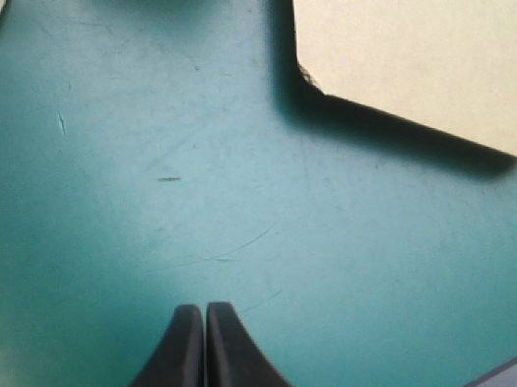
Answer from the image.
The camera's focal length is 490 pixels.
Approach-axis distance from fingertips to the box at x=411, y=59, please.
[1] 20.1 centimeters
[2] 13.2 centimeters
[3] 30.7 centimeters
2
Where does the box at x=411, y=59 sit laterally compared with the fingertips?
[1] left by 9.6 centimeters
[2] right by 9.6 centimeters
2
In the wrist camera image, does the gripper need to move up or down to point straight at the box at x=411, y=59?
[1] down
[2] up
2
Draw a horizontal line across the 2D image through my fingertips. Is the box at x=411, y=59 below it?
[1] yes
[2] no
2
